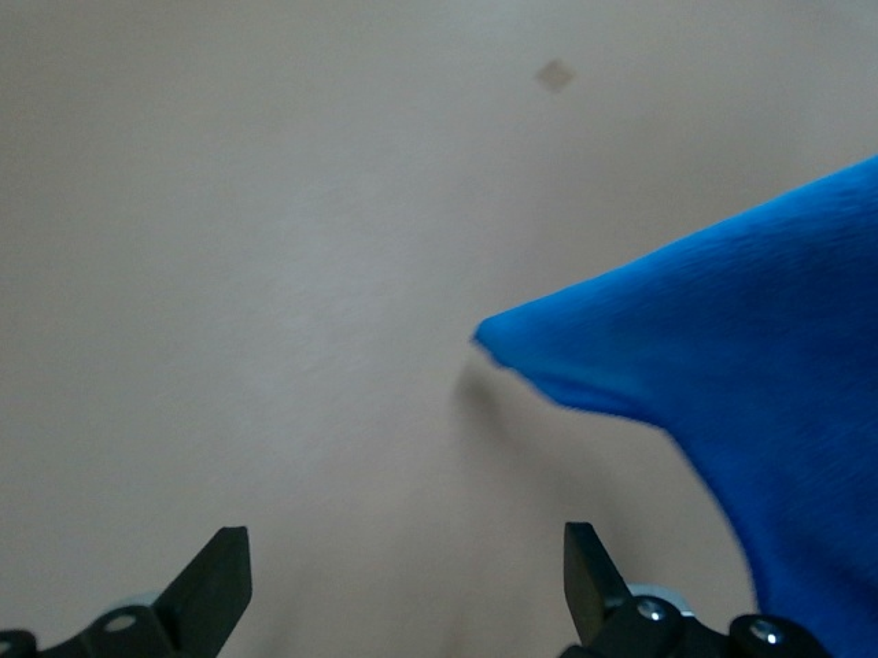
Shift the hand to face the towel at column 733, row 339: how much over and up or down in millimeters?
Right by 109 millimetres and up by 59 millimetres.
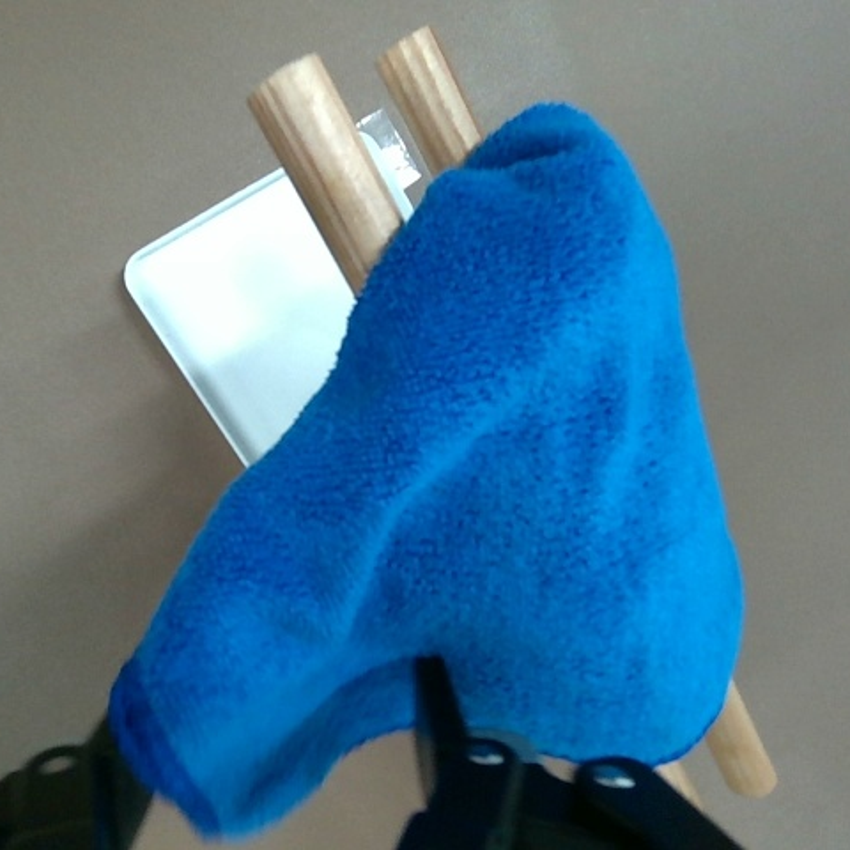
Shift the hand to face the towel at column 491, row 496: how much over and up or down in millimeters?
Right by 38 millimetres and up by 54 millimetres.
